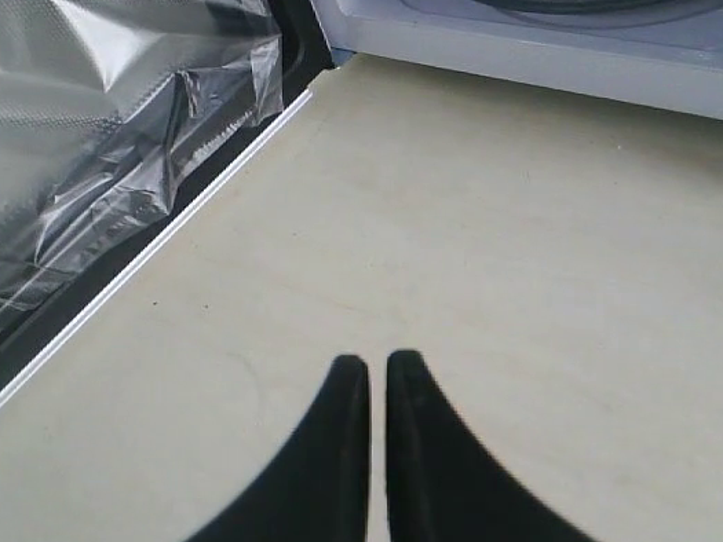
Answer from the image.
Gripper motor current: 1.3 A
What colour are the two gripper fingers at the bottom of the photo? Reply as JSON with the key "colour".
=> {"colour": "black"}
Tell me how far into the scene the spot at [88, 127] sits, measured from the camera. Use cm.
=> 36.5
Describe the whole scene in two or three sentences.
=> A pale, cream-coloured flat surface fills most of the view, with two dark gripper fingers reaching in from the bottom. At the upper left, shiny clear plastic with a bubbly texture lies over something dark, beside a thin white edge. Along the top right is a pale bluish-grey structure with a dark curved shape on it.
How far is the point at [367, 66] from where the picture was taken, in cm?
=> 48.4
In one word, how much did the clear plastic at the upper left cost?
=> Unknown
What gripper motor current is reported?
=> 1.3 A
